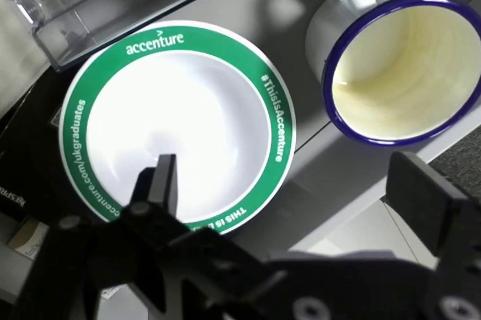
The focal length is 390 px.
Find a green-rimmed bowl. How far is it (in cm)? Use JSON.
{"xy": [185, 128], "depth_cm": 28.6}
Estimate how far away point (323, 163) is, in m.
0.319
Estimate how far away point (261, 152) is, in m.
0.283
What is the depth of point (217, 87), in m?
0.276
